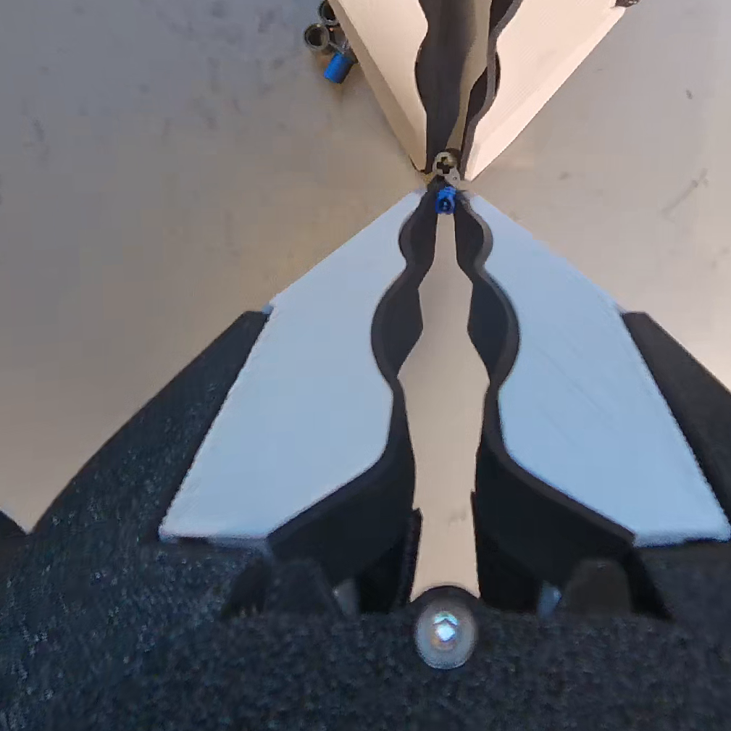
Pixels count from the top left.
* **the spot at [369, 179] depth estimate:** 0.166 meters.
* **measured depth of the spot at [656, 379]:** 0.079 meters.
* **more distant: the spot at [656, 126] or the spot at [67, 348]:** The spot at [67, 348].
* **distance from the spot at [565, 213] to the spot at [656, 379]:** 0.095 meters.
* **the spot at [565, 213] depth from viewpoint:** 0.159 meters.
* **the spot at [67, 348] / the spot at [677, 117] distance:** 0.197 meters.
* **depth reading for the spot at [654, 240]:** 0.157 meters.
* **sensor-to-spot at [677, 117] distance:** 0.145 meters.
